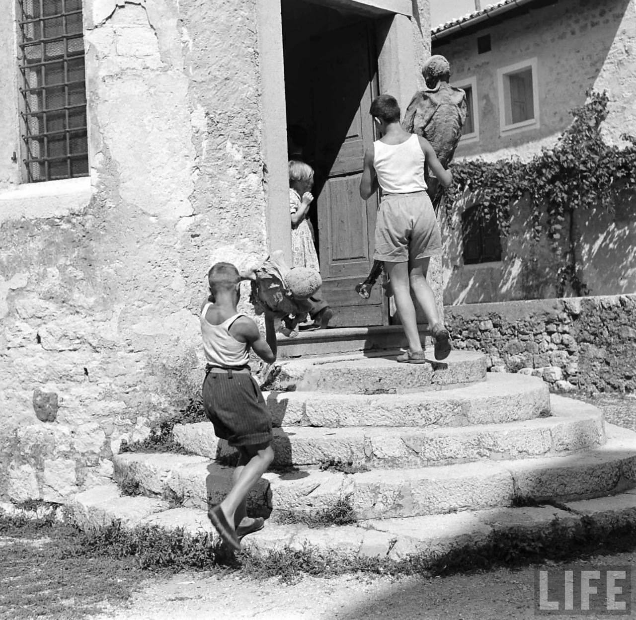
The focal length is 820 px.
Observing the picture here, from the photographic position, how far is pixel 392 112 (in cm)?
533

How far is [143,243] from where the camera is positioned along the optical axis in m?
5.75

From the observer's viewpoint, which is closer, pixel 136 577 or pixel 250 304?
pixel 136 577

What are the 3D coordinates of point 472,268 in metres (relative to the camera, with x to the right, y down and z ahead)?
(3.10, -0.84, 16.55)

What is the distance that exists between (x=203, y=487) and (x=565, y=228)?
11.4 meters

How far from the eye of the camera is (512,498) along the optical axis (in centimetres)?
443

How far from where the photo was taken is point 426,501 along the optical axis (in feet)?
14.3

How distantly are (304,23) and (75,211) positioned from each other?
3577 mm

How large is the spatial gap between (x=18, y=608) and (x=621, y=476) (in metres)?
3.28

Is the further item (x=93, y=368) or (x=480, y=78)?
(x=480, y=78)

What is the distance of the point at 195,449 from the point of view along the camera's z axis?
17.3 feet

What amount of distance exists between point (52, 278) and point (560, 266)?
10.9 m

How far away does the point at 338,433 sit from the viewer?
4789 millimetres

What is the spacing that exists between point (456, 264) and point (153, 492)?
41.2 feet

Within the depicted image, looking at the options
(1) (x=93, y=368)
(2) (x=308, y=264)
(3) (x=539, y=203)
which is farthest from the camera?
(3) (x=539, y=203)

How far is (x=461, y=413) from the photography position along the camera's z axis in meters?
4.92

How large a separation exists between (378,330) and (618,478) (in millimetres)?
2483

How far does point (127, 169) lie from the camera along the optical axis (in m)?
5.76

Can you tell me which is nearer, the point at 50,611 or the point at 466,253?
the point at 50,611

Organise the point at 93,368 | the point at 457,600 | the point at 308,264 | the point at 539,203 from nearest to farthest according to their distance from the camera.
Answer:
the point at 457,600 → the point at 93,368 → the point at 308,264 → the point at 539,203

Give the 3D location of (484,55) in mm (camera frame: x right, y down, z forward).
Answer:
(3307, -5043, 16328)

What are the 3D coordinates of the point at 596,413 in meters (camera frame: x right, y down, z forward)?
(1.80, 0.67, 5.32)

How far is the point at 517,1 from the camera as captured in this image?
1469 cm
